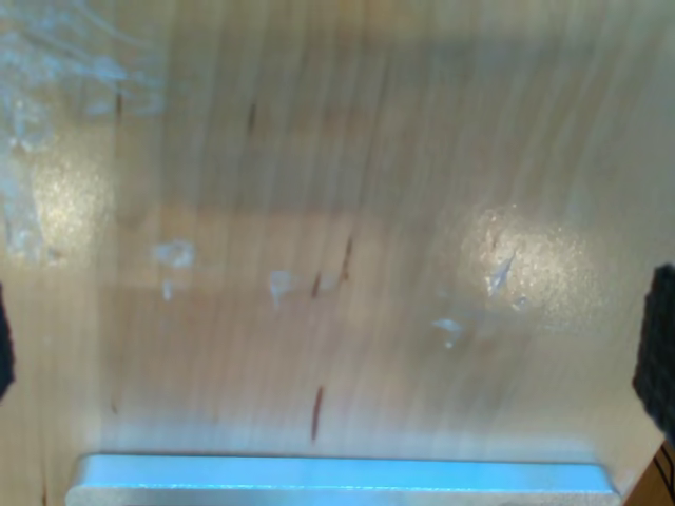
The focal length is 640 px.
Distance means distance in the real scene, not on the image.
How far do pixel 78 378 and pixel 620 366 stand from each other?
11.5cm

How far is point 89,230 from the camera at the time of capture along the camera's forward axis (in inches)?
4.42

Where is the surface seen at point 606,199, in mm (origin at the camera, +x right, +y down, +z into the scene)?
(49, -9, 120)

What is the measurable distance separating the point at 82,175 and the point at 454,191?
6.4cm

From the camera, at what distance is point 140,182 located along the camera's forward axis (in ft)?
0.356

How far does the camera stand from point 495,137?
111mm

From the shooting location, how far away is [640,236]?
125mm

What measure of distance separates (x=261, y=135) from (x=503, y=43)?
42mm

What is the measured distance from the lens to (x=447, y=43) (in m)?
0.102

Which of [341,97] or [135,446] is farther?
[135,446]

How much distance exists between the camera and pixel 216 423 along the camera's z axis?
139mm

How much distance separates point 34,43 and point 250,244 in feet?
0.152

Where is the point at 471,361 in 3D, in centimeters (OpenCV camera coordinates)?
(2.7, 2.4, 13.7)

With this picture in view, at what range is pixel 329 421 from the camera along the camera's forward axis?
0.466 feet

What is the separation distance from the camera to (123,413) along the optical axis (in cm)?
13.5

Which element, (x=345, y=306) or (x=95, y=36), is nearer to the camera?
(x=95, y=36)

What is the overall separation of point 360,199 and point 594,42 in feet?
0.150

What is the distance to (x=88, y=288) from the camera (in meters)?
0.118

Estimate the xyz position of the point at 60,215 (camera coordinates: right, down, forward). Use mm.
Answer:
(-48, -6, 110)

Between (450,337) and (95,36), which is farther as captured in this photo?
(450,337)
